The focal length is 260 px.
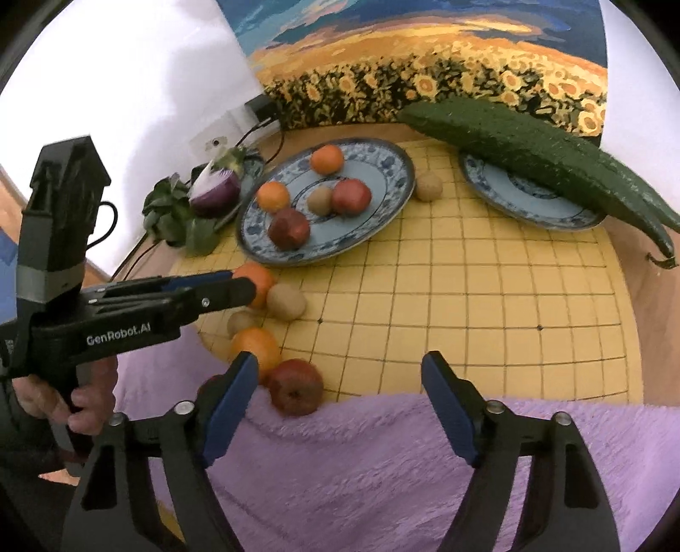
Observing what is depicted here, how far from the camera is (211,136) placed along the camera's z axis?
0.369m

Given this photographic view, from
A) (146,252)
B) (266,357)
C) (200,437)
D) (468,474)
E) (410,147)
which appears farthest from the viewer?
(146,252)

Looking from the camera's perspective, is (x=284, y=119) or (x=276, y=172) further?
(x=284, y=119)

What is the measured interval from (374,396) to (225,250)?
215 mm

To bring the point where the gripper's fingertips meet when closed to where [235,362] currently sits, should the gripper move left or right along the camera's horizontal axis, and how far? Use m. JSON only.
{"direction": "left", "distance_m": 0.043}

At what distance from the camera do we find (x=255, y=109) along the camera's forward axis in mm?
323

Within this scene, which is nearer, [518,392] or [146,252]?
[518,392]

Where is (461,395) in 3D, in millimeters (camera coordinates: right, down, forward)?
(40, 36, 74)

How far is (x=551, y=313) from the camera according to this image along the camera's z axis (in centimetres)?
12.2

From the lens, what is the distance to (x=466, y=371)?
127 mm

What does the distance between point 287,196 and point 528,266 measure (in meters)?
0.214

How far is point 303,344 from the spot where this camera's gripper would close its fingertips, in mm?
49

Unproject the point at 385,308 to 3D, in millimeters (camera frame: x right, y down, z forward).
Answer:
(28, 15, 165)

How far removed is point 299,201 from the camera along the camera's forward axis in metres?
0.250

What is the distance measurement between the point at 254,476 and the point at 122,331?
0.356ft

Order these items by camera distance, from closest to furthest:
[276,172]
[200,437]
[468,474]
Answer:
[200,437] < [468,474] < [276,172]

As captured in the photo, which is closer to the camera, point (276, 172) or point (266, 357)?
point (266, 357)

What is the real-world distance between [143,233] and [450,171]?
539mm

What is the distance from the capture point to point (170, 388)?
17.9 centimetres

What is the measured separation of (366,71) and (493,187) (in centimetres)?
22.5

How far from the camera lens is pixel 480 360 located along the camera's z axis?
127 millimetres

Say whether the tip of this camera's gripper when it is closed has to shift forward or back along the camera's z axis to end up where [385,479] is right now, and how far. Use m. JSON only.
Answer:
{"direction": "back", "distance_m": 0.028}

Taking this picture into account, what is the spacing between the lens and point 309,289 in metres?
0.194

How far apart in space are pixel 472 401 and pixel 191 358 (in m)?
0.201

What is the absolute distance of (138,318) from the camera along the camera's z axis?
0.296 ft

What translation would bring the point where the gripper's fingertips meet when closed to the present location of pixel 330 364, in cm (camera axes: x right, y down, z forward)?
(-0.8, 1.3, 2.8)

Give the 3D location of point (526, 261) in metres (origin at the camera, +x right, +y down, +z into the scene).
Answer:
(0.126, -0.016, 0.145)
